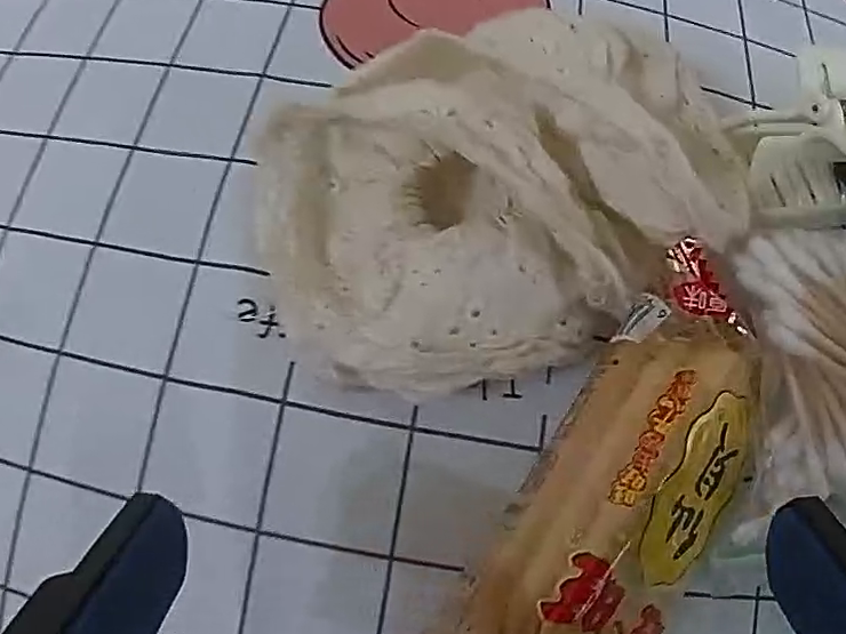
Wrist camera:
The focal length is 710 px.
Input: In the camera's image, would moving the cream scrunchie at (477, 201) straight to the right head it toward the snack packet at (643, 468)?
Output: Yes
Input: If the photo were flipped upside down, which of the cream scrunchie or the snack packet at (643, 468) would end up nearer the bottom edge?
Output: The cream scrunchie
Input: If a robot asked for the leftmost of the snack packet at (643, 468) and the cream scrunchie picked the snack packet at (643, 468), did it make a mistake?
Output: Yes
